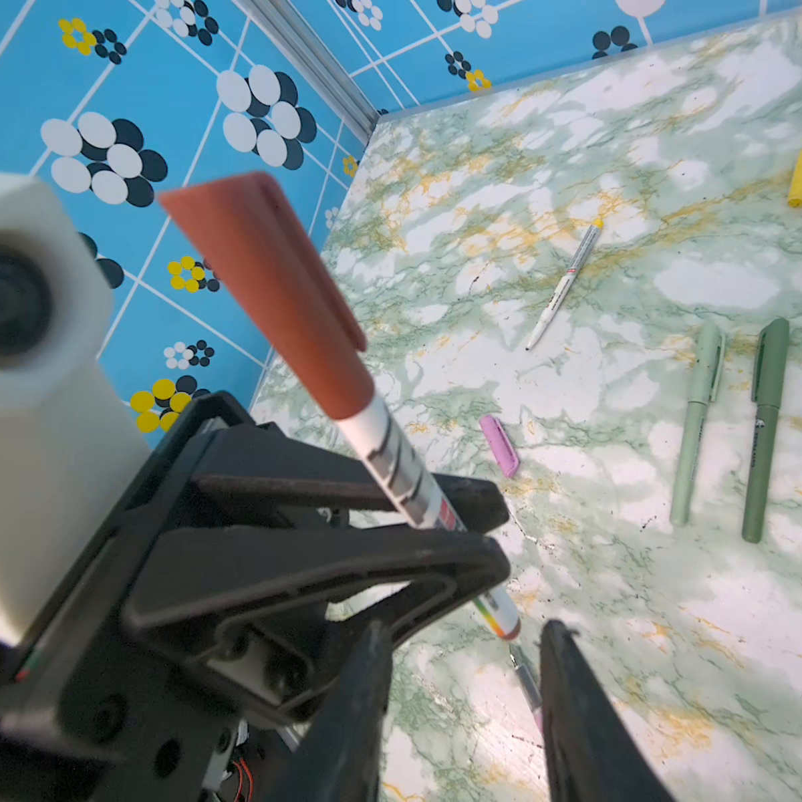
Question: Answer farther or closer: relative to the camera, which way must the pale green pen at (704, 388) move to reach the brown cap at (236, 218)?
Answer: Closer

Question: Which way should someone move the brown cap at (236, 218) so it appears centred left-to-right in the photo, with the camera unchanged?
Answer: Right

Question: Toward the pale green pen at (704, 388), does the white pen at (597, 226) need to move up or down in the image?
Answer: Down

Question: Does 64cm of forward motion overshoot the white pen at (597, 226), in terms of where the gripper's fingertips end up?
Answer: Yes

Question: Is 11cm forward too far, in the sense that the gripper's fingertips would go past the dark green pen at (775, 338)?
Answer: No

Question: If the robot picked up the pale green pen at (704, 388), which horizontal direction would it need to carry it to reach the brown cap at (236, 218)?
Answer: Left

Question: Please indicate whether the dark green pen at (775, 338) is to the left or right of the robot's gripper in the image.
Answer: Right

Question: Which horizontal direction should the white pen at (597, 226) be moved so that it is in the centre of the image, not off to one side?
Answer: Left

